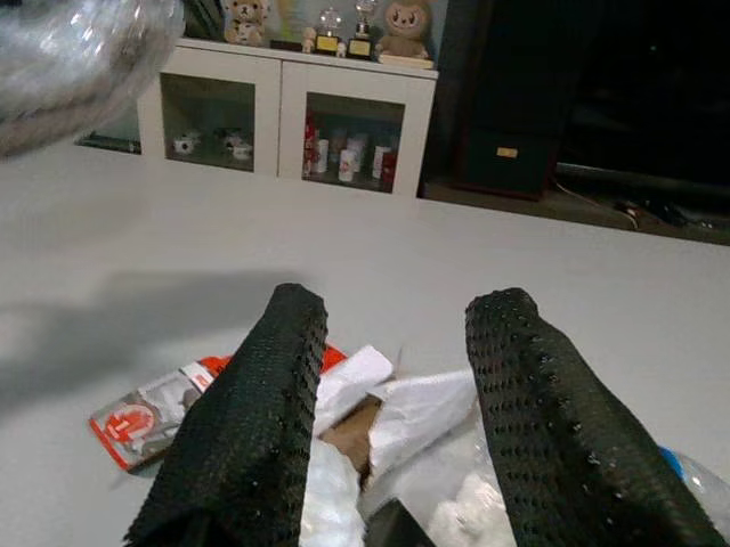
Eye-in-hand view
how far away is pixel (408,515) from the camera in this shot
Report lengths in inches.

Roughly 7.0in from the viewpoint.

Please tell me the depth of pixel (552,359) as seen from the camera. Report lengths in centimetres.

About 7.1cm.

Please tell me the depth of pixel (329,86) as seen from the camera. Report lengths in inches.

Maybe 41.0in.

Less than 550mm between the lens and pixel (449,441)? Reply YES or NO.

YES

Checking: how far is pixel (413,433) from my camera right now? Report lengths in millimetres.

Roughly 219mm from the viewpoint.

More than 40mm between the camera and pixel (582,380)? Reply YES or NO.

YES

